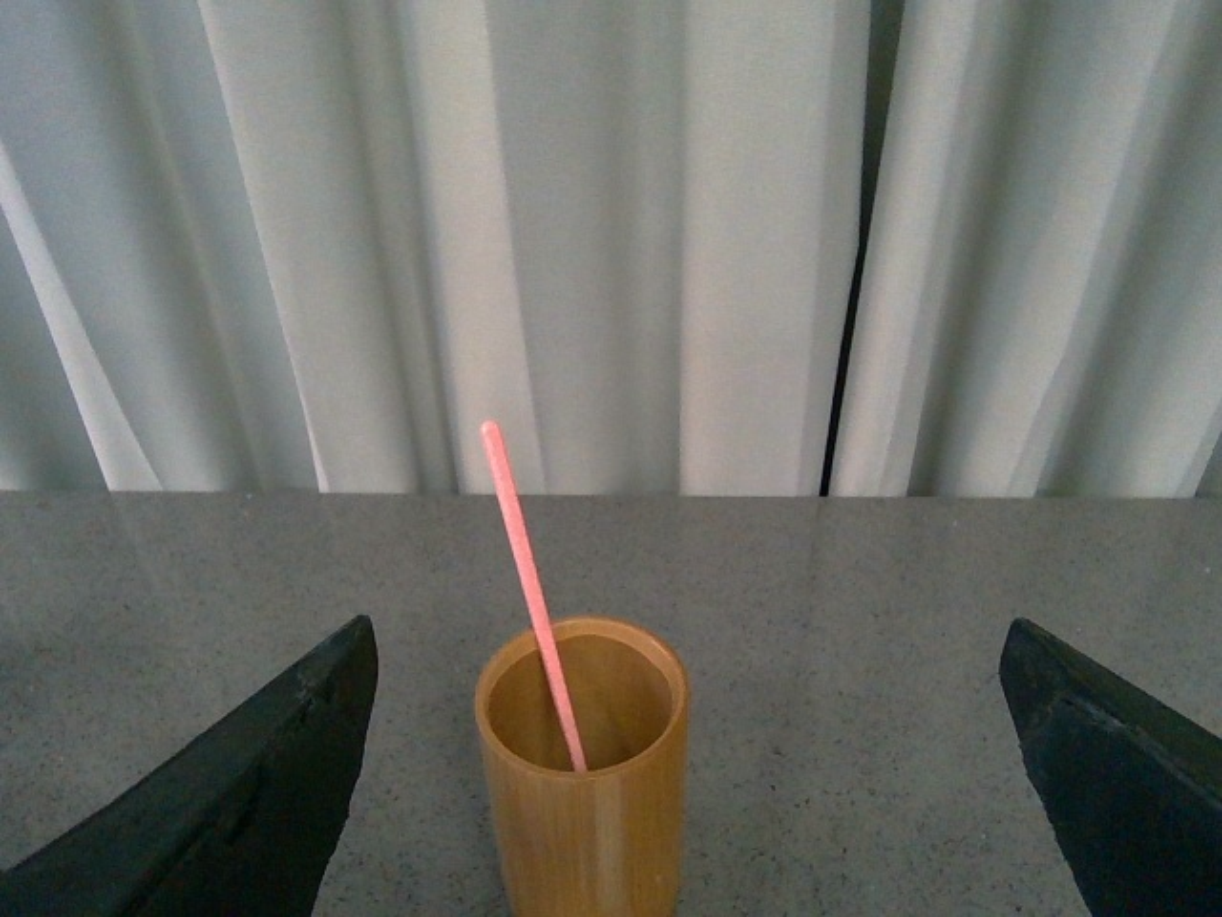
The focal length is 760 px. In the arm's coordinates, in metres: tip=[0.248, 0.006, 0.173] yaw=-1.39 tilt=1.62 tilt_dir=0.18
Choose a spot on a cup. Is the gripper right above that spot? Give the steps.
Cup: pixel (587, 841)
Going straight down, the gripper lands: below the picture
Error right in the picture: about -0.022 m
Error up in the picture: about 0.101 m
Picture right, in the arm's axes = (cos(yaw), sin(yaw)) = (cos(-1.39), sin(-1.39)) = (0.180, -0.984)
Picture up, in the arm's axes = (-sin(yaw), cos(yaw)) = (0.984, 0.180)
Move = error right * picture right + error up * picture up = -0.022 * (0.180, -0.984) + 0.101 * (0.984, 0.180) = (0.095, 0.040) m
Target = tip + move = (0.248, 0.006) + (0.095, 0.040) = (0.343, 0.046) m
Distance to move = sqrt(0.095^2 + 0.040^2) = 0.103 m
Lined up (within 0.02 m)? 0.103 >= 0.02, so no
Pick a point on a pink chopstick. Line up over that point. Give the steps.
Pink chopstick: pixel (493, 444)
Going straight down, the gripper lands: below the picture
Error right in the picture: about -0.058 m
Error up in the picture: about 0.195 m
Picture right, in the arm's axes = (cos(yaw), sin(yaw)) = (cos(-1.39), sin(-1.39)) = (0.180, -0.984)
Picture up, in the arm's axes = (-sin(yaw), cos(yaw)) = (0.984, 0.180)
Move = error right * picture right + error up * picture up = -0.058 * (0.180, -0.984) + 0.195 * (0.984, 0.180) = (0.181, 0.092) m
Target = tip + move = (0.248, 0.006) + (0.181, 0.092) = (0.429, 0.098) m
Distance to move = sqrt(0.181^2 + 0.092^2) = 0.203 m
Lined up to begin with (within 0.02 m)? 0.203 >= 0.02, so no
